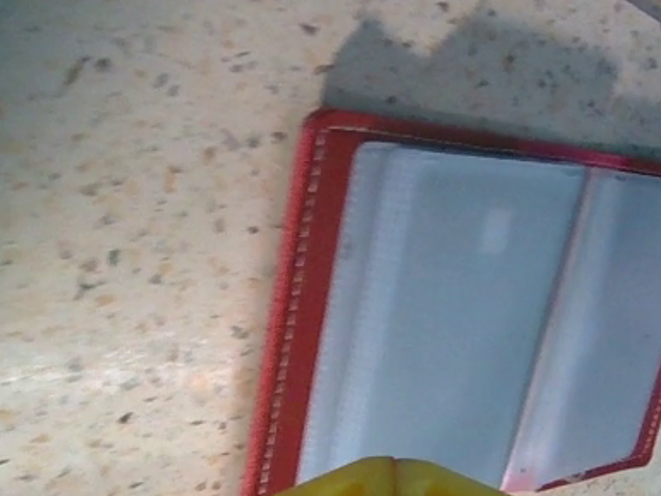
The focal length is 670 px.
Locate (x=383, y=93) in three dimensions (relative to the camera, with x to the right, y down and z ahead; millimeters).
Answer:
(11, -31, 133)

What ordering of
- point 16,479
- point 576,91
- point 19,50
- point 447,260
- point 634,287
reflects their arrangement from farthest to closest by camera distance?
point 634,287 → point 576,91 → point 447,260 → point 16,479 → point 19,50

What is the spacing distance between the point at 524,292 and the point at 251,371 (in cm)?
6.6

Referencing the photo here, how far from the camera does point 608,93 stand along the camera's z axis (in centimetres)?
16.8

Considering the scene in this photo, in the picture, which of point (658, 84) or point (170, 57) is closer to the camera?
point (170, 57)

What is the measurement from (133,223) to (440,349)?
0.071 metres

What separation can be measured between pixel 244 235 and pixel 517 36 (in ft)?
0.248

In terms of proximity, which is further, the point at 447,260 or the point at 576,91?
the point at 576,91

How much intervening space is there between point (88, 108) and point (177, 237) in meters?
0.027

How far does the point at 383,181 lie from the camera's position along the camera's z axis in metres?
0.128

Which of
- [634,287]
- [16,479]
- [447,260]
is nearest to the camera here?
[16,479]

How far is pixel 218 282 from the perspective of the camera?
12.8 centimetres

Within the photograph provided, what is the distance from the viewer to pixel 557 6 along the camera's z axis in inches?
5.87

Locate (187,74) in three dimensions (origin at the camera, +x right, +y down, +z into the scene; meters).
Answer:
(-0.023, -0.029, 0.112)

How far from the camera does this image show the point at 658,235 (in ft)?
0.614

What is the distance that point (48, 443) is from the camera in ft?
0.396

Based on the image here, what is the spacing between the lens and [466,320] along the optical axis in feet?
0.490

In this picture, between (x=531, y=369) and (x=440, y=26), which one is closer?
(x=440, y=26)

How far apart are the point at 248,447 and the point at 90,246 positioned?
0.057 metres

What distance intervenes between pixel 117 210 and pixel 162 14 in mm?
32

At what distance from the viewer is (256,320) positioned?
0.442 feet

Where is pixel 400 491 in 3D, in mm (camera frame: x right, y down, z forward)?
(8, 28, 77)

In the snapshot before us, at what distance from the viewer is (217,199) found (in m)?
0.122
